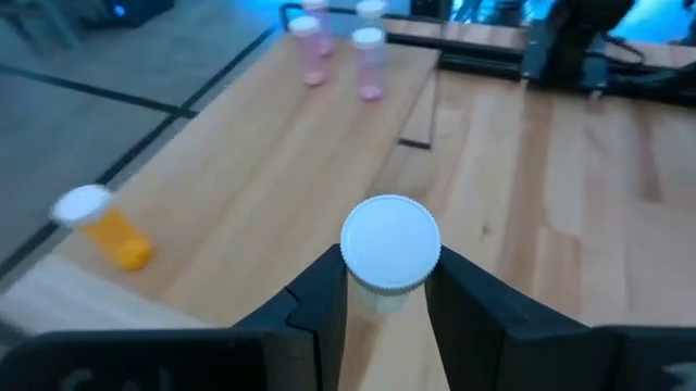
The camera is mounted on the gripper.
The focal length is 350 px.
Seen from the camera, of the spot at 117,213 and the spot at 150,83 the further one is the spot at 150,83.
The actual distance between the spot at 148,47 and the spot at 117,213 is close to 300.7 centimeters.
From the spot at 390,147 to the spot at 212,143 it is 16.1 centimeters.
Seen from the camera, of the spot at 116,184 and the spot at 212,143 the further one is the spot at 116,184.
